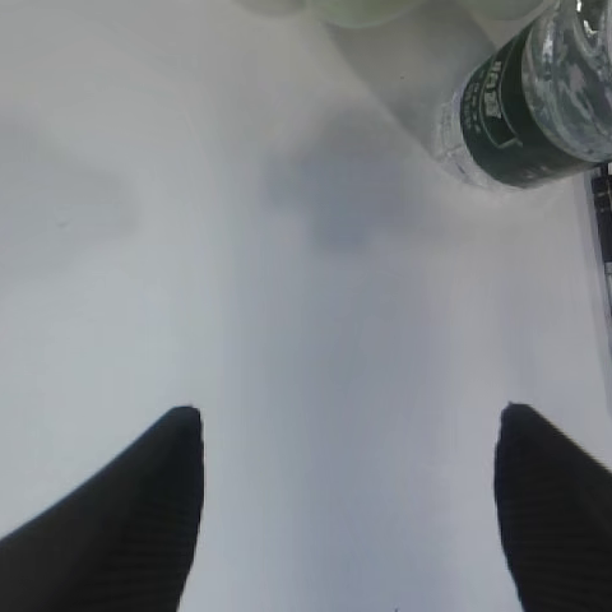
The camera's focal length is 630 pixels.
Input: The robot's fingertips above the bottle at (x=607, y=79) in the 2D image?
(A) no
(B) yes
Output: A
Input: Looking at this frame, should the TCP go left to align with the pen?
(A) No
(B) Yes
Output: A
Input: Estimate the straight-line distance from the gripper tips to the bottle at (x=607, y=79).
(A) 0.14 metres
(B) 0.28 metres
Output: A
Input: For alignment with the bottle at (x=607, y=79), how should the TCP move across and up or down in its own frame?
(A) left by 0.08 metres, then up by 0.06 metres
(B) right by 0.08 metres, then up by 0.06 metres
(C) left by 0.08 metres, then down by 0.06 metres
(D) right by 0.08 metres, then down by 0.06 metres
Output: B
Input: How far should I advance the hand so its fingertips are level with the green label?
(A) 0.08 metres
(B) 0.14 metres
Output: B
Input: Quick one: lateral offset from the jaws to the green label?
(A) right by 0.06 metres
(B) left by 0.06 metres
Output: A
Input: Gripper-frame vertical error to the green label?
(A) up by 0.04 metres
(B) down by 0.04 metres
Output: A
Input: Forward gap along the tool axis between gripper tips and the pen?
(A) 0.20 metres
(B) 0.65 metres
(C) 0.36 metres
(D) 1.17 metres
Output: A
